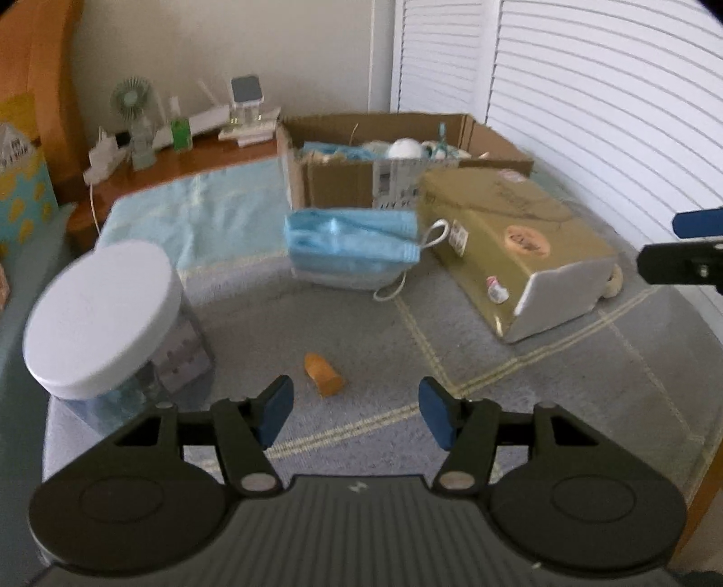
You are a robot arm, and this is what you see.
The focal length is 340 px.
**Question:** I need to know if the point at (89, 318) is closer than 8.6 inches to the camera. Write 1 for yes and 0 for no.
**Answer:** 1

**Question:** Estimate the distance between the camera and the point at (373, 371). Give it in inches.
**Answer:** approximately 7.3 inches

**Question:** Depth of the point at (135, 518) from the viewer? Give it in inches.
**Answer:** approximately 1.6 inches

**Question:** The point at (235, 280) — depth? Give it in inches.
**Answer:** approximately 9.3 inches

